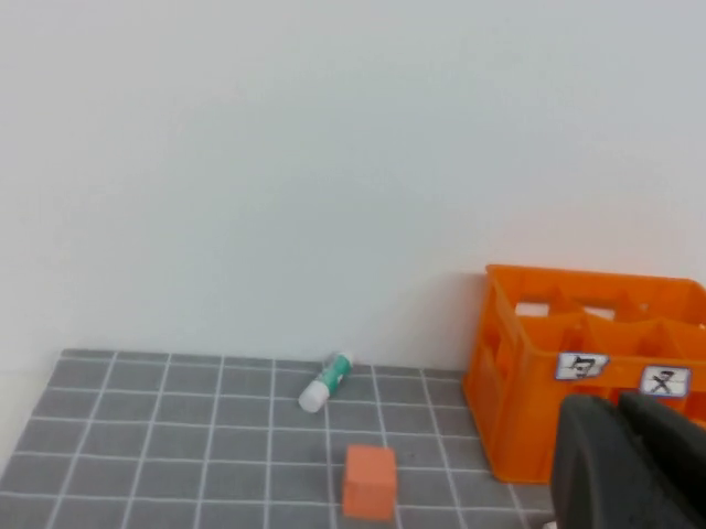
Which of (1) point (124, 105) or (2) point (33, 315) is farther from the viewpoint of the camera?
(2) point (33, 315)

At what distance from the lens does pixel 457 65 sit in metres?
0.531

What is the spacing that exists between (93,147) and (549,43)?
374 mm

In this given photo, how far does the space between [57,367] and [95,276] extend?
0.087 meters

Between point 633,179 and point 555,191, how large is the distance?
0.068m

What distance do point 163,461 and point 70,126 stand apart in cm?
27.5

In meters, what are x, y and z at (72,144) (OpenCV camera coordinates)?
(-0.223, -0.104, 0.542)

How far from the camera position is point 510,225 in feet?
1.953

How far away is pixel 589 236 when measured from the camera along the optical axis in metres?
0.606

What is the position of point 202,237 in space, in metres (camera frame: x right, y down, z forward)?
(-0.128, -0.032, 0.585)

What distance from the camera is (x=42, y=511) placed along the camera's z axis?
0.462 m

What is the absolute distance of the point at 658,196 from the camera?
59.2 cm

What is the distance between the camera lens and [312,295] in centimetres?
61.8

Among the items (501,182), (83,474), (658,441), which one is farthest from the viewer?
(501,182)

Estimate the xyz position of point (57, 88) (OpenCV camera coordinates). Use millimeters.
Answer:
(-226, -144, 523)

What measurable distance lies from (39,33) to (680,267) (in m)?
0.583

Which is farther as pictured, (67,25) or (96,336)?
(96,336)

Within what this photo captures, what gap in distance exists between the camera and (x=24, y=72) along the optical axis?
1.697ft

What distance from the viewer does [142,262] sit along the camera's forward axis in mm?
594

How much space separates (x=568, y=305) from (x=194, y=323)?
339 mm

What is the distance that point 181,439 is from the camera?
53.5cm

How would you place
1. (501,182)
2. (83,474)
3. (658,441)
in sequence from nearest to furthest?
(658,441) → (83,474) → (501,182)

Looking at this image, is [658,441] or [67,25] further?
[67,25]
